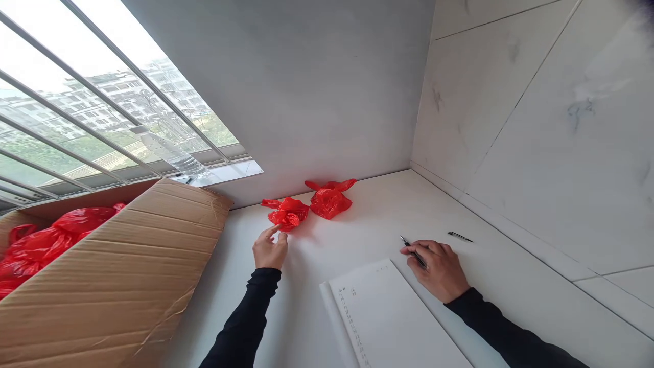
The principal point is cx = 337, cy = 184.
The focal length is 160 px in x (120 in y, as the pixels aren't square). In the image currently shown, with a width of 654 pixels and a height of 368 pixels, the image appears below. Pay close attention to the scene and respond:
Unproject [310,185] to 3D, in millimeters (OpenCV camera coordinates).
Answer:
(-93, 6, 557)

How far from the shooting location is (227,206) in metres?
0.53

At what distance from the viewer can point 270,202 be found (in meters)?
0.54

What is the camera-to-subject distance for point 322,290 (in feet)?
1.04

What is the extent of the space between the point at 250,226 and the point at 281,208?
0.24 m

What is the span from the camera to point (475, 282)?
291 mm

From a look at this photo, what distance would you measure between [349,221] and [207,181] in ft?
1.80

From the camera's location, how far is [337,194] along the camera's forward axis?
1.491 feet

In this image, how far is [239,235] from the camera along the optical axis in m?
0.56

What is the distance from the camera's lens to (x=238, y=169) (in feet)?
2.04

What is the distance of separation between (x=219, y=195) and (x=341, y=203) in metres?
0.40

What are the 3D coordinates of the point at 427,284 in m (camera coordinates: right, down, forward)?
(0.159, 0.234, 0.283)

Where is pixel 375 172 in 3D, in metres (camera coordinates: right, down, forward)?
(0.147, -0.060, 0.621)

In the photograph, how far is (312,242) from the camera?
0.46 m

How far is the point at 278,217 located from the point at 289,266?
157mm

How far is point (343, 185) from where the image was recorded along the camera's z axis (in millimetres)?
491

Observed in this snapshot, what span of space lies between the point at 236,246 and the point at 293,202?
26.6 cm
